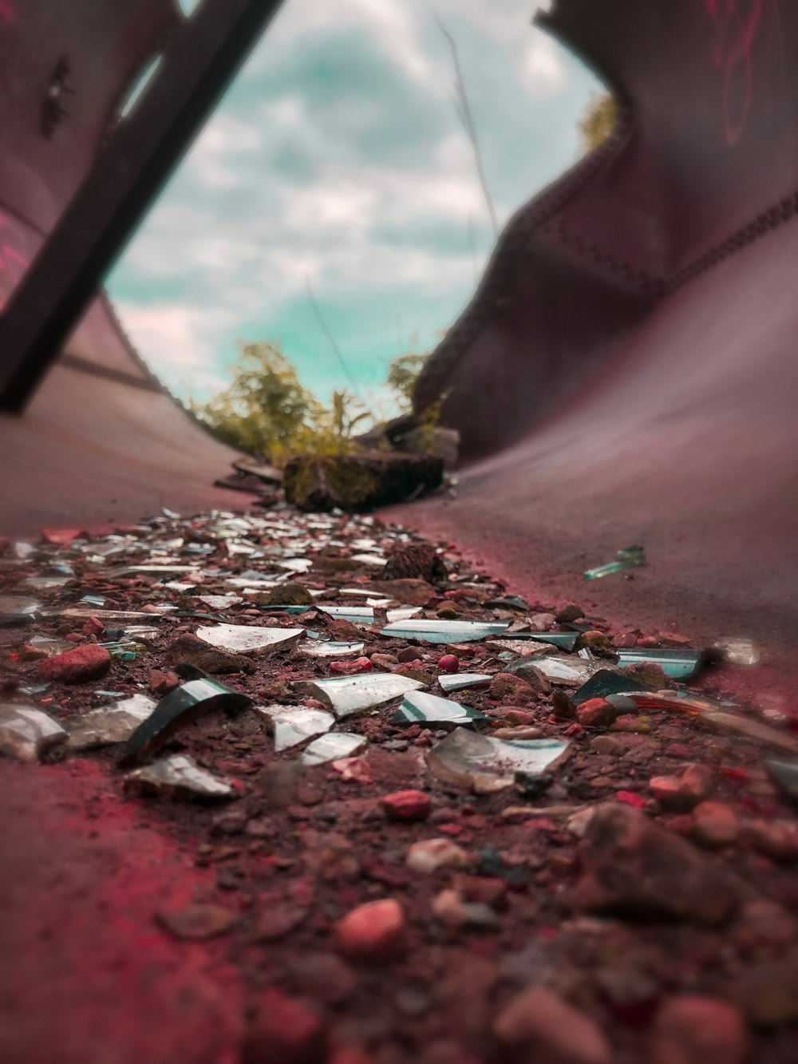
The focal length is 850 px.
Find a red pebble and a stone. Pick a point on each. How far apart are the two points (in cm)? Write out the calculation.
Red pebble: at (77, 665), depth: about 41.4 cm
Stone: at (649, 872), depth: about 24.6 cm
Offset across the image: about 23.1 cm
Depth offset = 41.4 - 24.6 = 16.8 cm
Total distance = sqrt(offset across the image^2 + depth offset^2) = sqrt(23.1^2 + 16.8^2) = 28.6 cm
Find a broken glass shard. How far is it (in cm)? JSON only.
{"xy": [491, 760], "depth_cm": 34.8}
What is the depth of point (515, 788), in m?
0.327
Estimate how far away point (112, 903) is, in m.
0.250
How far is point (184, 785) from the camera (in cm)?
31.2
